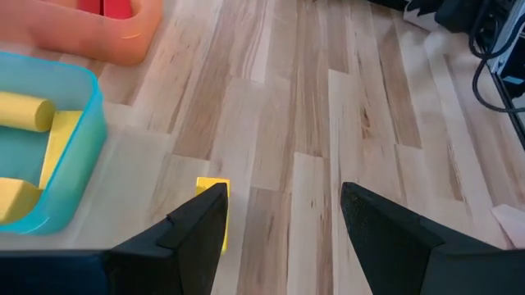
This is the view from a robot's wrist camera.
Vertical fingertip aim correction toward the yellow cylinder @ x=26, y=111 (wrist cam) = up
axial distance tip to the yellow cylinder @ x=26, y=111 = 5 in
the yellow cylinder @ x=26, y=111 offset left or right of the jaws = 8 in to the left
